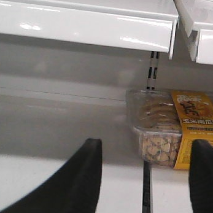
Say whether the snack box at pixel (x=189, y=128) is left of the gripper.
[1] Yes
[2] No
2
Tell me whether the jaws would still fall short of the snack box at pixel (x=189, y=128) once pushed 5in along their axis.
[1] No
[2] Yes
2
